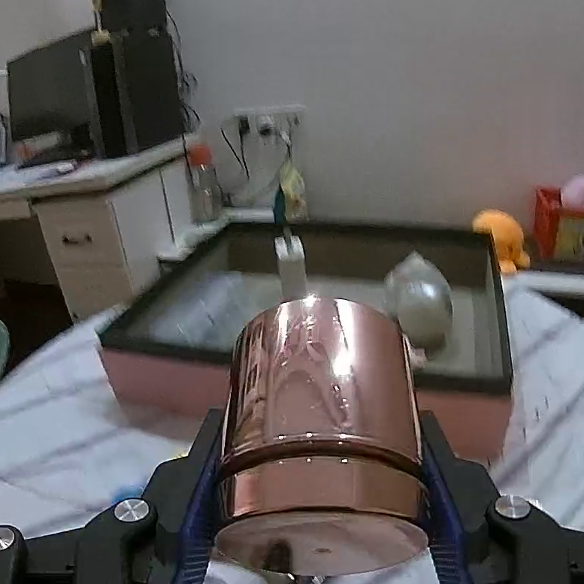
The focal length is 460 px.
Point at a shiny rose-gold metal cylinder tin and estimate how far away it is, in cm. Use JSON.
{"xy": [320, 427], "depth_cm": 8.4}
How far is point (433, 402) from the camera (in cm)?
24.3
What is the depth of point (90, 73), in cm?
108.0
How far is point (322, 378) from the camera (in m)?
0.093
